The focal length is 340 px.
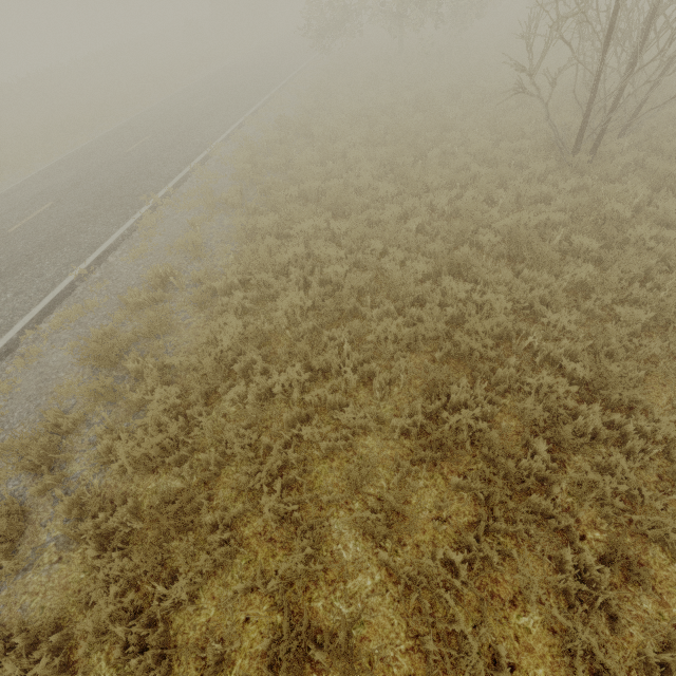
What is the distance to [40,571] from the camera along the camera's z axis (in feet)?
13.2

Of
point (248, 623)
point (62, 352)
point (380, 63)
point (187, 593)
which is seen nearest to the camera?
point (248, 623)

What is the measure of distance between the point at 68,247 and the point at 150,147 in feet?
23.4

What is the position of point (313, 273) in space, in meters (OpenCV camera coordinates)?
(-0.55, -1.44, 7.49)

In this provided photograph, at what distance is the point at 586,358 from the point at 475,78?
51.8ft

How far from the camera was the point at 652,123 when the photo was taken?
380 inches

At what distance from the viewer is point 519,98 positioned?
11.9 metres

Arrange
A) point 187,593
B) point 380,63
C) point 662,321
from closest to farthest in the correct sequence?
point 187,593 → point 662,321 → point 380,63

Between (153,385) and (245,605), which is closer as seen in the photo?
(245,605)

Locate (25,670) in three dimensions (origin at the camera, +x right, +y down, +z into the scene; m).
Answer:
(-3.20, 3.40, 3.46)

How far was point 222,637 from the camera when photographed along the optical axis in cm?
352

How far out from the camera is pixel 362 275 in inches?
253

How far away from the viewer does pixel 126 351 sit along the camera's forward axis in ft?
20.6

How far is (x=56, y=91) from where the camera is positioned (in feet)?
86.6

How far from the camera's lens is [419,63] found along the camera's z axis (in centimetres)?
1730

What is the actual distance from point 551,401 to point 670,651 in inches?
96.3

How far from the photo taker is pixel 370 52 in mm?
20938

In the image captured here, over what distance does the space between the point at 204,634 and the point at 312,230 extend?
709 centimetres

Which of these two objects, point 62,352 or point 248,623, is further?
point 62,352

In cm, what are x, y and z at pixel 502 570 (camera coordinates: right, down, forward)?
(166, 236, 343)

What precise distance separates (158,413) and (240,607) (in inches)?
107

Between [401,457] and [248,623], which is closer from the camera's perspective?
[248,623]

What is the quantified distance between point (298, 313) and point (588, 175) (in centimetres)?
815
